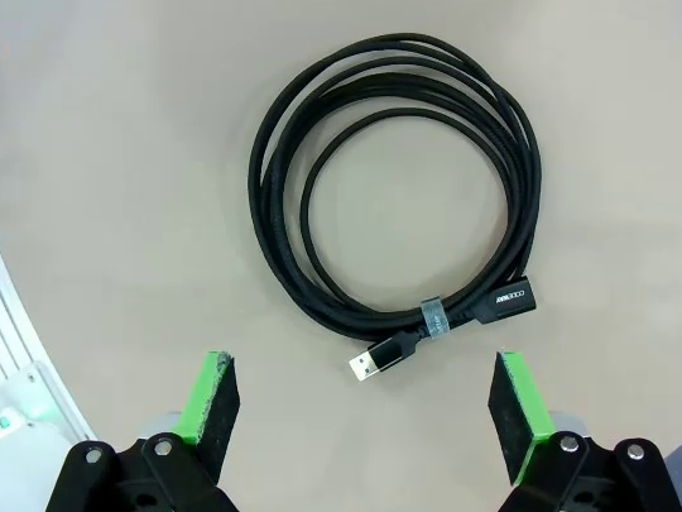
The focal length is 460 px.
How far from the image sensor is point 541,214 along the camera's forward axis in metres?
0.236

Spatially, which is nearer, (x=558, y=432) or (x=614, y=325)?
(x=558, y=432)

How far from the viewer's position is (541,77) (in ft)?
0.754

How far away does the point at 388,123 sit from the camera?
0.783 ft

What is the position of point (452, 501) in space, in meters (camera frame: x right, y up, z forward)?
(0.069, -0.152, 0.251)

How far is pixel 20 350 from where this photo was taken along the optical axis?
1.394 ft

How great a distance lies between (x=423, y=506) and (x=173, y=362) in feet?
0.580

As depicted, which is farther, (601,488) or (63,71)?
(63,71)

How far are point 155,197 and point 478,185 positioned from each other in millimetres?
181

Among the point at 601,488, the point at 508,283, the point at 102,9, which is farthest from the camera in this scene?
the point at 102,9

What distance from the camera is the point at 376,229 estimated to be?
0.243m

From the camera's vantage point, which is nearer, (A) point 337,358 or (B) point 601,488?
(B) point 601,488

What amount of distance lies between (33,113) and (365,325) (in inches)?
10.25

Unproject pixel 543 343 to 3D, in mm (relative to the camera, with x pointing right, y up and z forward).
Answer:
(115, -50, 241)

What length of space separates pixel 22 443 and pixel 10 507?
0.286ft

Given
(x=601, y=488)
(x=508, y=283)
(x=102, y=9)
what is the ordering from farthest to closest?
(x=102, y=9) > (x=508, y=283) > (x=601, y=488)

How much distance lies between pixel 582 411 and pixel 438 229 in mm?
145

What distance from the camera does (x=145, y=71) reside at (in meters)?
0.245

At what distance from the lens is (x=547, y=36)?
0.227m

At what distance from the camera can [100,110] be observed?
0.249 meters

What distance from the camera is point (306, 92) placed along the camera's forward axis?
0.783ft

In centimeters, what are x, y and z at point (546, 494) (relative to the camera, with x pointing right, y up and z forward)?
(4.0, -4.7, 7.6)

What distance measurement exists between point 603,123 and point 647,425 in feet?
0.641
